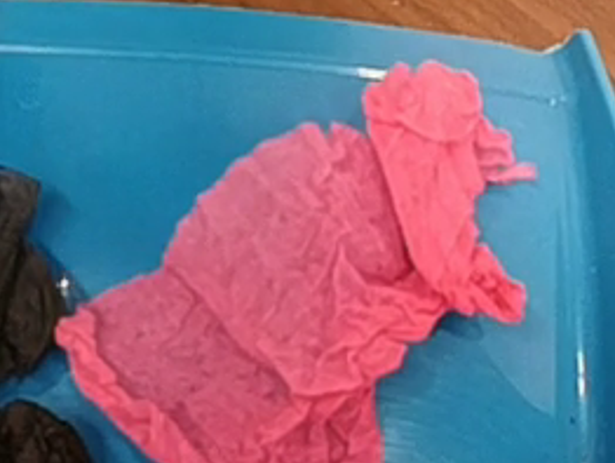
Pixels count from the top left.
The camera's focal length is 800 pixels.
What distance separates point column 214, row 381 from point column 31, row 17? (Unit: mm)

Around 78 millimetres.

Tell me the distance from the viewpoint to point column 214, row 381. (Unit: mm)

The camera is 103 millimetres from point column 214, row 381.

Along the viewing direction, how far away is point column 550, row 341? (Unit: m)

That's 0.125 metres.

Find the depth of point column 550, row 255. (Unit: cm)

Approximately 13.2 centimetres.

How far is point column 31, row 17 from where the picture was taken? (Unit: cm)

Looks like 13.7 centimetres.

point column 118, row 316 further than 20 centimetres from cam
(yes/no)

no

